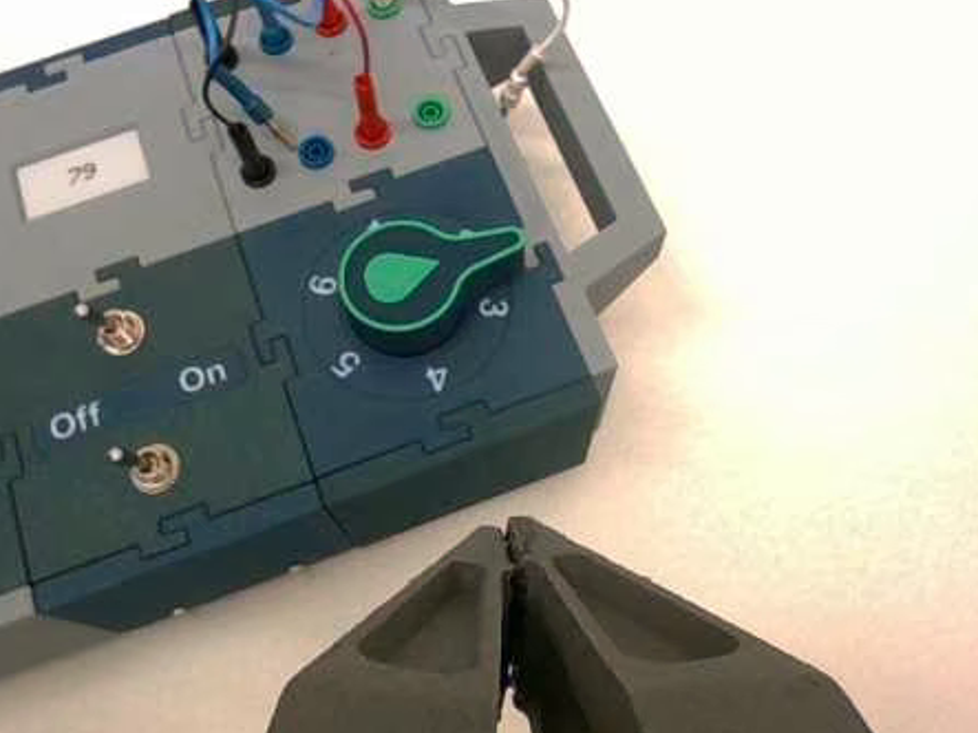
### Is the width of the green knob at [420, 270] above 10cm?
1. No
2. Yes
1.

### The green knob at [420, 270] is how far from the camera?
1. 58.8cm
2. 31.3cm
2.

